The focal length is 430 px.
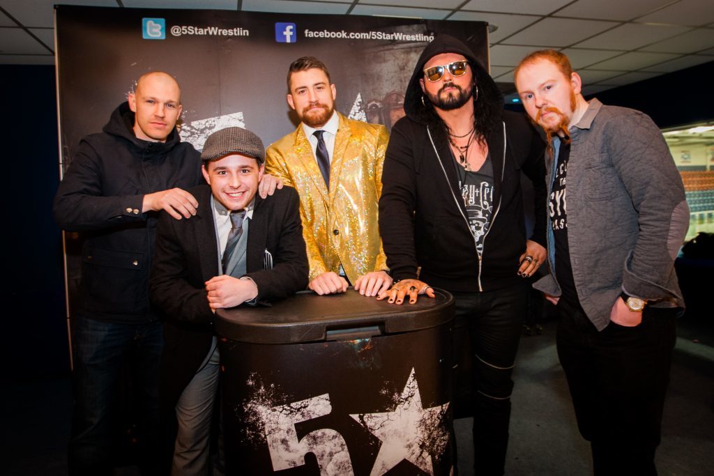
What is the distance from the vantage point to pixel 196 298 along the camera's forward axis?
4.67 feet

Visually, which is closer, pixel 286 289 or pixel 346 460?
pixel 346 460

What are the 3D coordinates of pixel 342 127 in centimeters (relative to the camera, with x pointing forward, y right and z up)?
(211, -7, 55)

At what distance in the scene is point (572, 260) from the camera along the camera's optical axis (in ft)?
5.10

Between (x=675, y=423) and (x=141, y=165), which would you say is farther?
(x=675, y=423)

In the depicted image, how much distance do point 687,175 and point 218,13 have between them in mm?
6246

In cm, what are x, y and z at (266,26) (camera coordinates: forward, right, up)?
(301, -64, 149)

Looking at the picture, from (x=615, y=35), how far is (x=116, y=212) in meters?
4.64

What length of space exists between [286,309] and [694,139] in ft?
23.0

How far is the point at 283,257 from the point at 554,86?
3.89ft

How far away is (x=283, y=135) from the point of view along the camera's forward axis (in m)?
3.04

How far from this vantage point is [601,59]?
16.3ft

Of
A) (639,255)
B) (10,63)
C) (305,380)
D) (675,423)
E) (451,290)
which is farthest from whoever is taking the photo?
(10,63)

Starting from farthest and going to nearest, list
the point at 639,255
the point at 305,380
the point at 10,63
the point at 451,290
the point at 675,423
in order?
the point at 10,63
the point at 675,423
the point at 451,290
the point at 639,255
the point at 305,380

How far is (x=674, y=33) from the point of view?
13.7 ft

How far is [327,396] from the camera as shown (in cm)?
103

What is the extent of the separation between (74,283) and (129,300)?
1.11 m

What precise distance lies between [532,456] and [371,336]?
1994 millimetres

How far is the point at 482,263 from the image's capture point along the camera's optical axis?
1.78 metres

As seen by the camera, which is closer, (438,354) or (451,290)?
(438,354)

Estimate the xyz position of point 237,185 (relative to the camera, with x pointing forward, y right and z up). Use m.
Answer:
(1.54, -0.43, 0.19)

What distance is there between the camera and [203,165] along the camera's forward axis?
5.35ft

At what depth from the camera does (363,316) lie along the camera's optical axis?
41.3 inches
